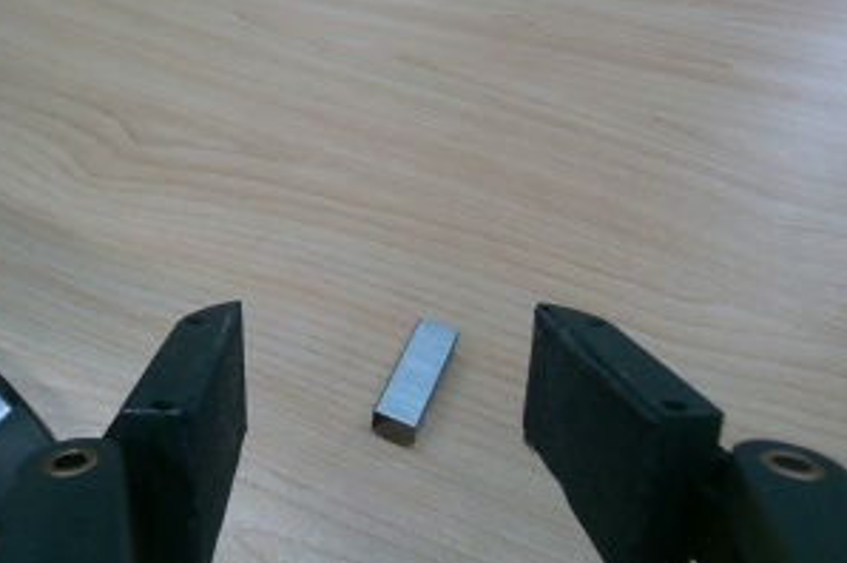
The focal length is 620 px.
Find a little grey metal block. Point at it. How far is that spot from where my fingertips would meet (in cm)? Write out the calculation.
Where the fingertips would meet: at (383, 345), depth ≈ 11.2 cm
Little grey metal block: at (413, 382), depth ≈ 17.1 cm
Ahead = object depth - fingertip depth = 17.1 - 11.2 = 5.9 cm
Right of the fingertips ≈ 1.3 cm
Down from the fingertips ≈ 1.4 cm
Straight-line distance = √(ahead² + right² + down²) = √(5.9² + 1.3² + 1.4²) = 6.2 cm
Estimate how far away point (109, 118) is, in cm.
26.4
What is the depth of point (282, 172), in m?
0.241
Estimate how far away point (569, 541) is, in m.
0.152
